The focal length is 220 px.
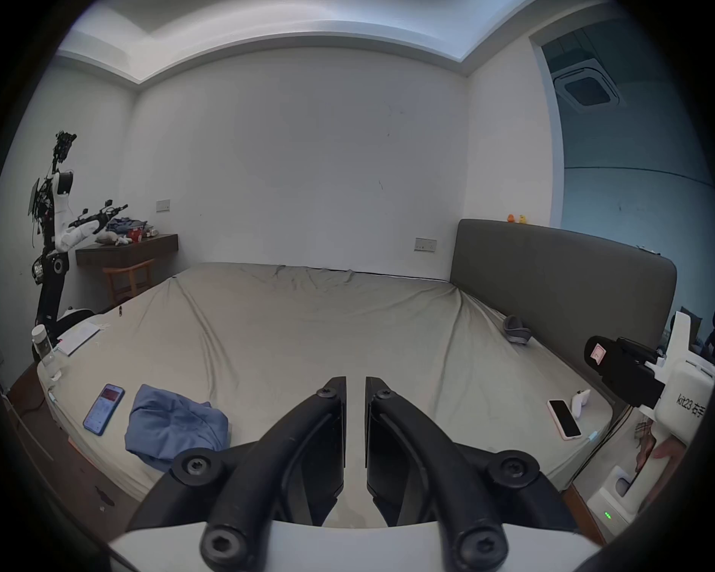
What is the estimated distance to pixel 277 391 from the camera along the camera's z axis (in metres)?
0.45

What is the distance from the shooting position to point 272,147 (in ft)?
4.09

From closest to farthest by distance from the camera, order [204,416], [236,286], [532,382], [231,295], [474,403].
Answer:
[204,416], [474,403], [532,382], [231,295], [236,286]

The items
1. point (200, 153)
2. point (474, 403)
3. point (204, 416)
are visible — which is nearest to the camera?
point (204, 416)

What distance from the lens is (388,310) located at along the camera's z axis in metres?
0.97

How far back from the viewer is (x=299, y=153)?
1.29m

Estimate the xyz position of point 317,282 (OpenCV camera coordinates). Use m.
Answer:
(-0.235, -0.018, 1.244)

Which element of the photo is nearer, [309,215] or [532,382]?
[532,382]

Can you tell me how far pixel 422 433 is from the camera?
59 millimetres

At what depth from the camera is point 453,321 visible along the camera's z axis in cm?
91.2

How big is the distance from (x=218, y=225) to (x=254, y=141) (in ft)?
2.26

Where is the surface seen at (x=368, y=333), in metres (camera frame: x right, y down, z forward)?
(0.040, 0.171, 0.763)

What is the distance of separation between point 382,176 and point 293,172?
2.073 ft

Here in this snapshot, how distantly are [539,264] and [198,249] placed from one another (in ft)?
7.30

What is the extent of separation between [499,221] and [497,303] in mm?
472

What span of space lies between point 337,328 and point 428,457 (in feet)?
2.44

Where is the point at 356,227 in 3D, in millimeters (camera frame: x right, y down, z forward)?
(-8, -416, 1498)

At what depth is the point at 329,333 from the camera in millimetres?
736

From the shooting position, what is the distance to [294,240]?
4.857 ft

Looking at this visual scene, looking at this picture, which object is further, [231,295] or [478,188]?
[478,188]

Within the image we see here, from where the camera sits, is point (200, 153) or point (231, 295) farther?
point (200, 153)

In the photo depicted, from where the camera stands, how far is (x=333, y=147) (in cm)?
130.1

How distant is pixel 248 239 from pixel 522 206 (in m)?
1.80
